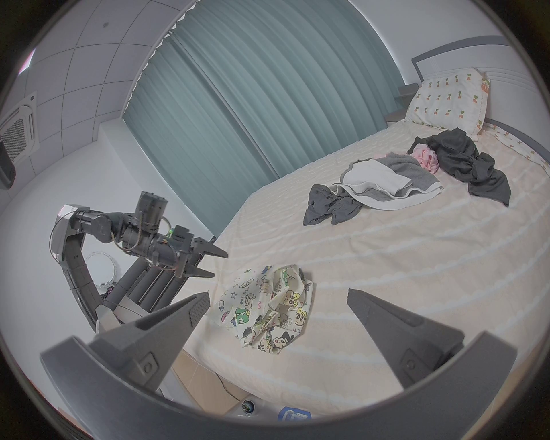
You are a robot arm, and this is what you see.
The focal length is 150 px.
Distance of the spot at x=283, y=292 relative to the spot at x=297, y=215?
(A) 93 centimetres
(B) 42 centimetres
B
How far off is the spot at x=283, y=292 from whoever took this picture?
(A) 18 centimetres
(B) 112 centimetres
(C) 33 centimetres
(D) 61 centimetres
C
please estimate depth for the spot at x=148, y=184
(A) 66 centimetres
(B) 182 centimetres
(C) 300 centimetres
(D) 110 centimetres
B
quick q: the spot at x=297, y=215 farther from cam than the spot at x=148, y=165?
(A) No
(B) Yes
A
Depth estimate for the spot at x=232, y=222, please.
(A) 260 centimetres
(B) 126 centimetres
(C) 538 centimetres
B
The spot at x=285, y=273 and the spot at x=232, y=222: distance?
(A) 142 centimetres
(B) 101 centimetres
B
Is the spot at x=285, y=273 more distant from the camera than 10 centimetres?
(A) No
(B) Yes
B
